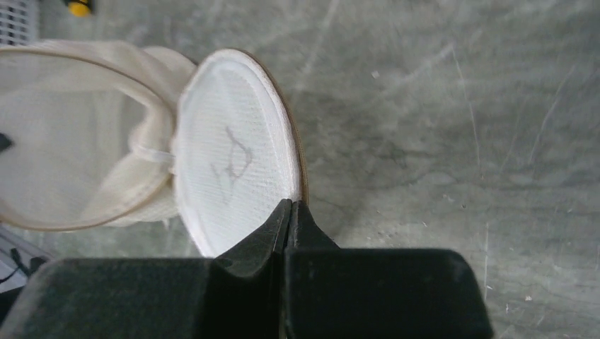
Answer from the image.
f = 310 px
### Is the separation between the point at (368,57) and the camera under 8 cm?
No

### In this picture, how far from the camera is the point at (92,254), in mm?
Relative to the camera, the point at (92,254) sits at a depth of 406 mm.

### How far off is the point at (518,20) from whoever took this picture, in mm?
The distance from the camera to the point at (518,20) is 156 mm.

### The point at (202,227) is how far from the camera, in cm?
The estimated depth of the point at (202,227) from the camera is 23.5 cm.

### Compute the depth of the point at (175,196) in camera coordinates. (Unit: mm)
Relative to the camera, the point at (175,196) sits at a depth of 256 mm.

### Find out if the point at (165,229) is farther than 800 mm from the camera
No

